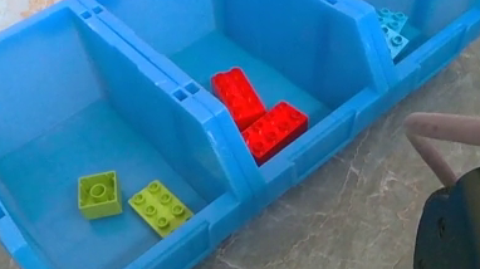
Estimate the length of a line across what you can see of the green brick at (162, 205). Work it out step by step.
Real size ≈ 3.0 cm
Edge pixels: (146, 222), (173, 195)
Size in the image = √((173 − 146)² + (222 − 195)²) = 38 px
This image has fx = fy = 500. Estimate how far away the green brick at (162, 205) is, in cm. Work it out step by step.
Distance = focal length × real size ÷ size in the image = 500 × 3.0 ÷ 38 = 39.5 cm
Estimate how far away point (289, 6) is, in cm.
43.8
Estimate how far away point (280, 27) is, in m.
0.465
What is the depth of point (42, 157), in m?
0.467
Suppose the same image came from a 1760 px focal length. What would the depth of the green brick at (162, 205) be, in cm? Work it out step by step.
Distance = focal length × real size ÷ size in the image = 1760 × 3.0 ÷ 38 = 138.9 cm
